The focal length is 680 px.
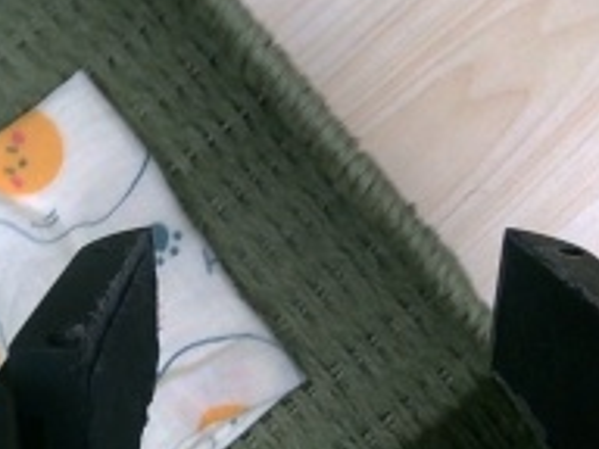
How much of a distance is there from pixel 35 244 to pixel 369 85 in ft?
0.454

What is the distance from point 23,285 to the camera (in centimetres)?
24.0

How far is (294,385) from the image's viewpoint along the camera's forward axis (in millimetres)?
250

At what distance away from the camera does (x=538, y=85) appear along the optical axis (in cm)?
26.1

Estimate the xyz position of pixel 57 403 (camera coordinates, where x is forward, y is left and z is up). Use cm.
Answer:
(6.9, 2.5, -1.9)

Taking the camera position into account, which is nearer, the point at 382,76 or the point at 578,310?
the point at 578,310

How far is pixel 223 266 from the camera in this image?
0.836 ft

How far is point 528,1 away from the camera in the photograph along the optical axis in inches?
10.21

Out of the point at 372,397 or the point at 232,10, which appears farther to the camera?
the point at 372,397

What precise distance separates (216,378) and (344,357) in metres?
0.050

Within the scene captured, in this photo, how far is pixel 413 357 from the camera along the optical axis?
259 millimetres

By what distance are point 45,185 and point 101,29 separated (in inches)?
2.52

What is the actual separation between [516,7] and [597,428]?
21.4 cm

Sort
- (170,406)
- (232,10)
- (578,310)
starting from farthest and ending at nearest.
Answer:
(170,406), (232,10), (578,310)

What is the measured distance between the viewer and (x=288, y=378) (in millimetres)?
248

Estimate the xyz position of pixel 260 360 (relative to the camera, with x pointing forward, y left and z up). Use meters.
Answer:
(0.246, 0.014, -0.050)

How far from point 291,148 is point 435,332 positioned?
8.8 cm

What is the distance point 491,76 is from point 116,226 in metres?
0.151

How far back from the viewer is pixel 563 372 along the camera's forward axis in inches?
3.44

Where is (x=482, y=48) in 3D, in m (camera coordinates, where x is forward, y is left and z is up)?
(0.260, -0.069, 0.067)

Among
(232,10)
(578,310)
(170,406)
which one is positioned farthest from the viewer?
(170,406)

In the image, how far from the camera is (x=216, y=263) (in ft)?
0.832

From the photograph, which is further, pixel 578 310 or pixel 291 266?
pixel 291 266
